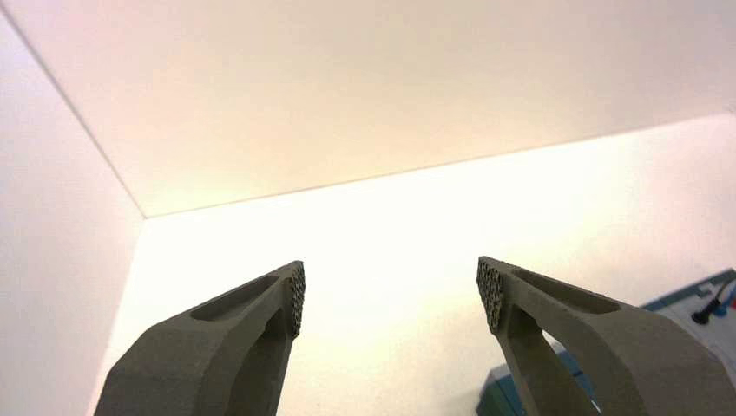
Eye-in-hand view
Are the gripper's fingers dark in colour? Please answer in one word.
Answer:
Yes
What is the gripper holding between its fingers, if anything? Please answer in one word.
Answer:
Nothing
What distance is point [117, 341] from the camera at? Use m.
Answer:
0.491
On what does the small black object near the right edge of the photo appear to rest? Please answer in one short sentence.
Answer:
The small black object is on the grey surface of a blue-edged object.
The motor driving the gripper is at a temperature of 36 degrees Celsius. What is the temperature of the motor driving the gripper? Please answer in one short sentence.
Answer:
The temperature of the gripper's motor is 36 degrees Celsius.
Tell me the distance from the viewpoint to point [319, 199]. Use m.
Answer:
0.648
